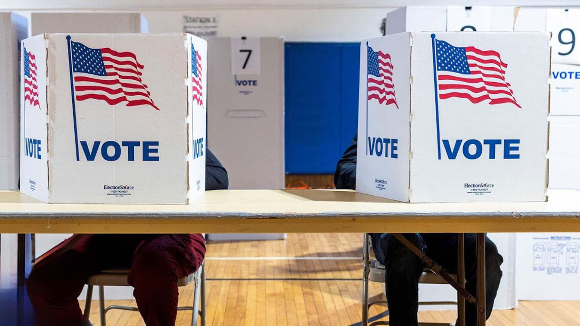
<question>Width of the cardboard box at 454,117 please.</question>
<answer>The true width of the cardboard box at 454,117 is 49 centimeters.</answer>
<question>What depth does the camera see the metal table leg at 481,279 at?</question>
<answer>Along the camera's viewing axis, the metal table leg at 481,279 is 266 centimeters out.</answer>
